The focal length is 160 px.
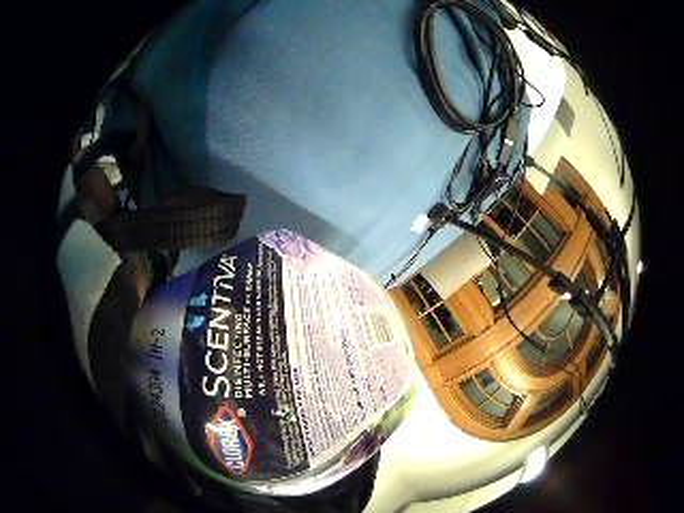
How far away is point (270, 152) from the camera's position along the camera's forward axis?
0.280 ft

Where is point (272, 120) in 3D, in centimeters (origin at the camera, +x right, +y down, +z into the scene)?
(-4.3, -7.3, 7.2)

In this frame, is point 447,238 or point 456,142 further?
point 447,238

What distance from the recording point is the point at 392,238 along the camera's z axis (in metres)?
0.22

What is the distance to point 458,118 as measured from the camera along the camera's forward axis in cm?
9.6

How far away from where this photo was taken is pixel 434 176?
0.16m

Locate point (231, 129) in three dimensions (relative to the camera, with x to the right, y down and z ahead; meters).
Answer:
(-0.065, -0.067, 0.064)

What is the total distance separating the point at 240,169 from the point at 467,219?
42.3 centimetres

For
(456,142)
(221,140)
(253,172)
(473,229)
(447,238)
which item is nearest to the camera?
(221,140)

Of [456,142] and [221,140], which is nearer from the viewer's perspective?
[221,140]

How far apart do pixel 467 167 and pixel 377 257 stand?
187 millimetres

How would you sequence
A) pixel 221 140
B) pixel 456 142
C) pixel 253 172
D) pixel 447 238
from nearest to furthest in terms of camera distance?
pixel 221 140 → pixel 253 172 → pixel 456 142 → pixel 447 238

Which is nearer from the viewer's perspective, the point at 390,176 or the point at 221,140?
the point at 221,140

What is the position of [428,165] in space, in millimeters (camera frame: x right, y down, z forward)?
(83, -83, 142)

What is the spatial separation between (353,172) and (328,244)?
0.08m

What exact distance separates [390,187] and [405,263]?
226 millimetres

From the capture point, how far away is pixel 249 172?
0.09 metres

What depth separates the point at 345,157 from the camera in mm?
108

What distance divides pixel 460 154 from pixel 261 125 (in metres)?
0.20

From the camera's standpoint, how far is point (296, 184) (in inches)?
4.32

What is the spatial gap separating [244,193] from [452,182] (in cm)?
22.5

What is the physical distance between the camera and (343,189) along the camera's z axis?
12.9cm

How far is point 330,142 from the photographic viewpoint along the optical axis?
95mm
